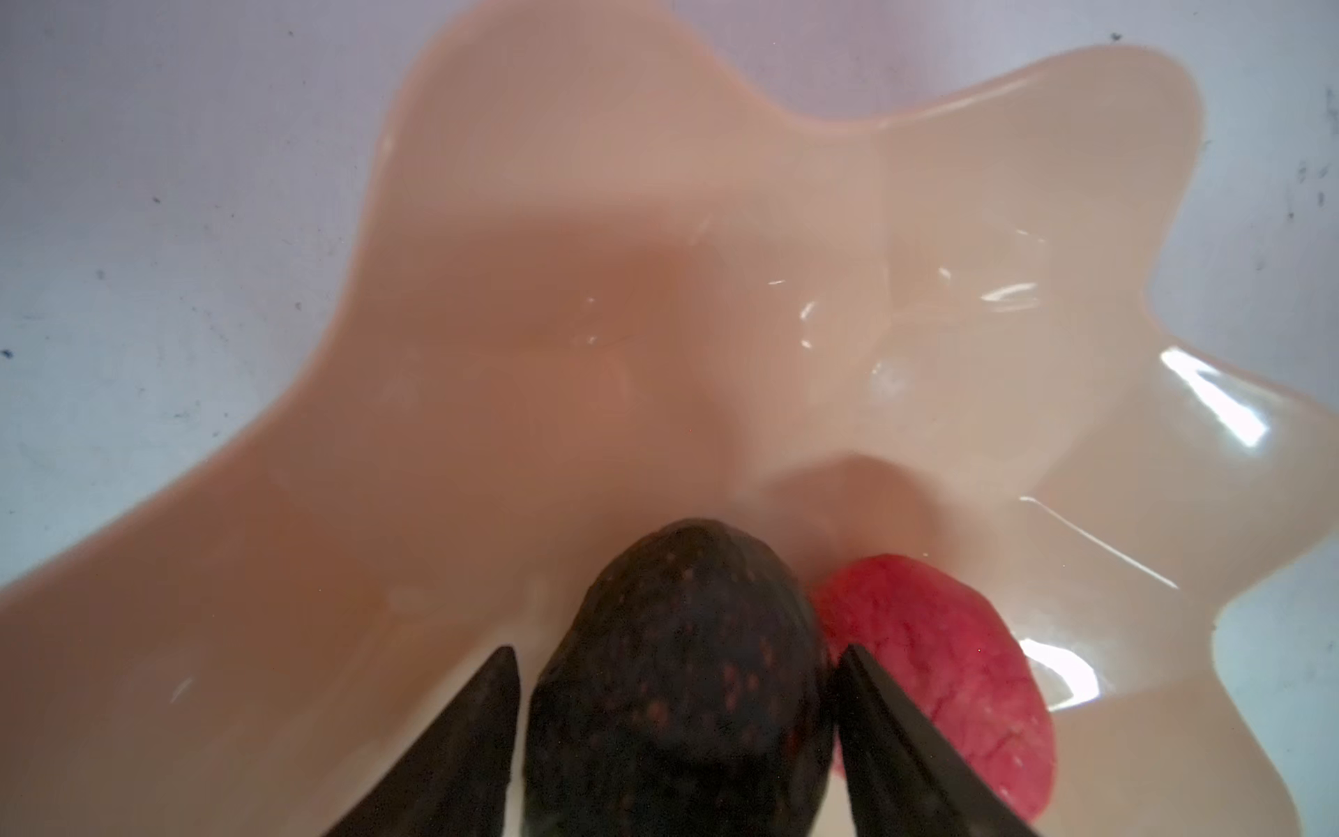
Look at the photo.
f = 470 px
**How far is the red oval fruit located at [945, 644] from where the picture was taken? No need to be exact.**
~0.10 m.

